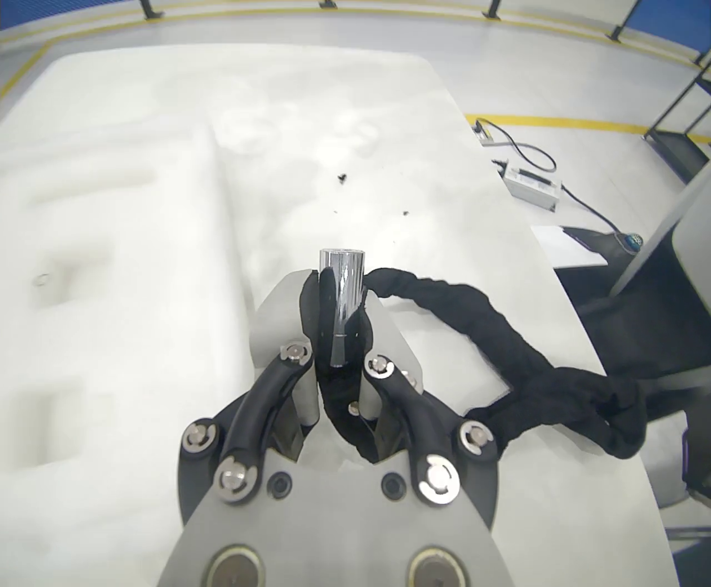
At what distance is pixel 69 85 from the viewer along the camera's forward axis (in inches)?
12.41

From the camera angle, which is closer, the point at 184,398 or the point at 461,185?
the point at 184,398

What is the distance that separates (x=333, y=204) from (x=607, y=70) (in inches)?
127.88

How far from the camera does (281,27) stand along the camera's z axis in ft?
5.878

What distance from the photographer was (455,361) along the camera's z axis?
19.3 cm

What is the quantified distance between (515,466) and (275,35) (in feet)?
8.361

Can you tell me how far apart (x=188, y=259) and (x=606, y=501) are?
327mm

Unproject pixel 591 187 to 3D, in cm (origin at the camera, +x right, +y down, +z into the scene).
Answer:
(123.6, -55.1, 122.3)

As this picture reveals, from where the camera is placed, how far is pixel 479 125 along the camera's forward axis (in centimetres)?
137.4

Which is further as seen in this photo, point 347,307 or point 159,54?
point 159,54

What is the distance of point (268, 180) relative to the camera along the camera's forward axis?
26.2 centimetres

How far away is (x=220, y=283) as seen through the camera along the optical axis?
0.592 ft

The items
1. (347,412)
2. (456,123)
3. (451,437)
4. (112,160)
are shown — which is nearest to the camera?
(451,437)

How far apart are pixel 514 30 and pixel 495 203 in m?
3.125

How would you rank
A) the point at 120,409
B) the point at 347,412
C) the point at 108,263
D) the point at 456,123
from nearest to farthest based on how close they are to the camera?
1. the point at 347,412
2. the point at 120,409
3. the point at 108,263
4. the point at 456,123

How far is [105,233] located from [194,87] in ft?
0.871

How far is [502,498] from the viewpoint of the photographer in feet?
0.508

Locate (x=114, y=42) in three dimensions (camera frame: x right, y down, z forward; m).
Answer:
(-1.637, -1.857, 1.684)

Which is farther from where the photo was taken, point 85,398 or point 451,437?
point 85,398

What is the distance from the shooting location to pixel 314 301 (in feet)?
0.386

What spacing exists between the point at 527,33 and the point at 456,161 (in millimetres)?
3141

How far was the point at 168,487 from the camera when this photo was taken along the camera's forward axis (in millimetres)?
125

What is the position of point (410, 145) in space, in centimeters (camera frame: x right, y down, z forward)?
(8.3, -18.2, 30.9)
